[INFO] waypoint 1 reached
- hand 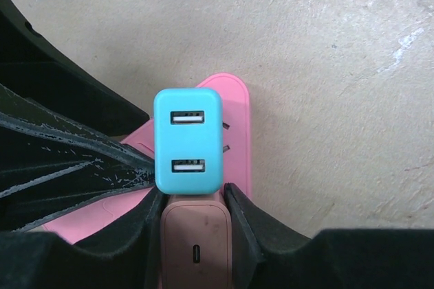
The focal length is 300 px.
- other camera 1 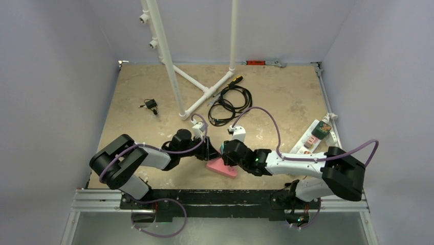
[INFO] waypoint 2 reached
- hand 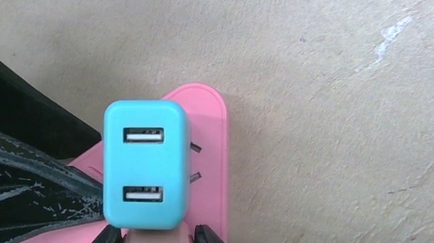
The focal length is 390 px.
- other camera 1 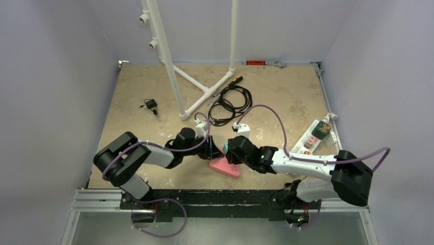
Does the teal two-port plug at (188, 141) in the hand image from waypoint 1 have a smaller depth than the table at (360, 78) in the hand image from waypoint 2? yes
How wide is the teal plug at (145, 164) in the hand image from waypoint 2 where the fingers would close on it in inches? 1.0
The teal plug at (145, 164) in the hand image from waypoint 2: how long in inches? 1.5
